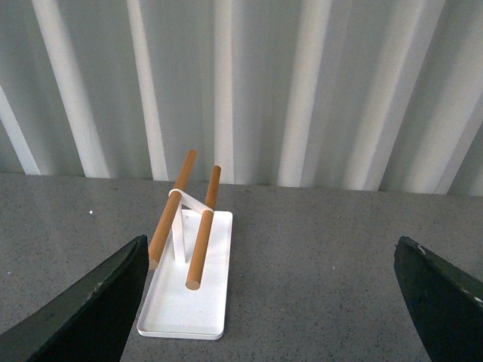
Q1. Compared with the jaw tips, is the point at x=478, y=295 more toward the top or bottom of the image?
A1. bottom

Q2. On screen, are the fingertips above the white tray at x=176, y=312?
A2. yes

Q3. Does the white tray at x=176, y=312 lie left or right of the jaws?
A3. left

